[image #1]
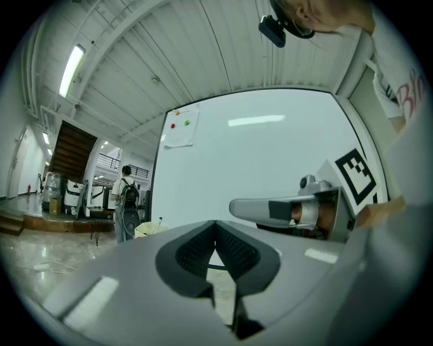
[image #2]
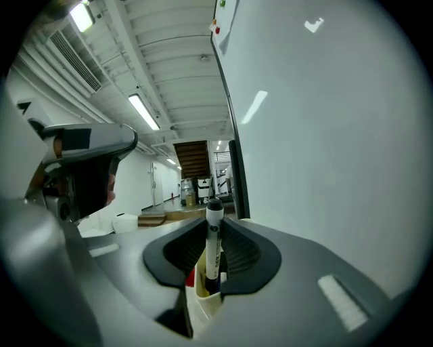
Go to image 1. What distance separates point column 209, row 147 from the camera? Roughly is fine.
~17 inches
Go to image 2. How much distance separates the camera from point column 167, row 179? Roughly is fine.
~163 inches
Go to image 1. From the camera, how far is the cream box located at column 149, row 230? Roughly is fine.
~14 inches
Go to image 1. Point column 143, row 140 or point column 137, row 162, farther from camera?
Point column 137, row 162
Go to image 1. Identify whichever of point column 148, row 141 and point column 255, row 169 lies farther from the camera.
Point column 148, row 141
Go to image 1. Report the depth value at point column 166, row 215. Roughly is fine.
~17 inches
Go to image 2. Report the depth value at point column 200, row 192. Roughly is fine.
~139 inches
